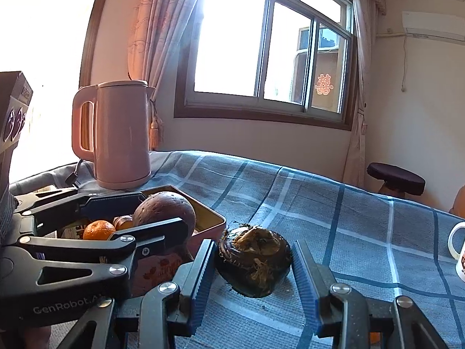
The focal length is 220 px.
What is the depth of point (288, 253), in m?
0.115
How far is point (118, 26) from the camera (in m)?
0.743
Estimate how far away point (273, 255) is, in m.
0.110
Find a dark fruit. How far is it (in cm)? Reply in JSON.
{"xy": [254, 257], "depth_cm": 10.7}
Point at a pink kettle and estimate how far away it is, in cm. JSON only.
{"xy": [120, 155], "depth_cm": 40.4}
